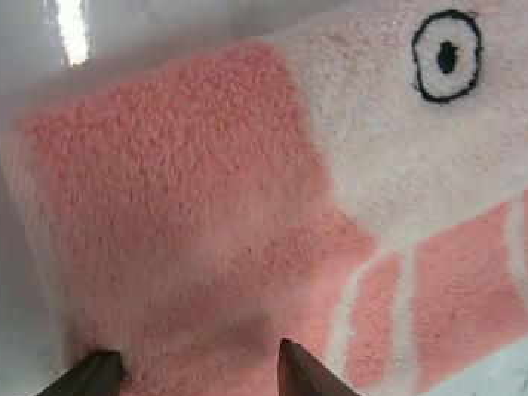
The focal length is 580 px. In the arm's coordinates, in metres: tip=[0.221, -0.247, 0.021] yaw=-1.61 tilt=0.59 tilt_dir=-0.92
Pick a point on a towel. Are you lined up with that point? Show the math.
Towel: at (393, 181)
Where the gripper would land: (193, 359)
Gap right in the image ≈ 0.048 m
Gap up in the image ≈ 0.043 m
Image right, in the arm's axes = (cos(yaw), sin(yaw)) = (cos(-1.61), sin(-1.61)) = (-0.039, -0.999)
Image up, in the arm's axes = (-sin(yaw), cos(yaw)) = (0.999, -0.039)
Move = gap right · image right + gap up · image up = 0.048 · (-0.039, -0.999) + 0.043 · (0.999, -0.039) = (0.041, -0.050) m
Goal = tip + move = (0.221, -0.247) + (0.041, -0.050) = (0.262, -0.297) m
Length of the move = √(0.041² + (-0.050)²) = 0.065 m
Lined up (within 0.02 m)? 0.065 ≥ 0.02, so no
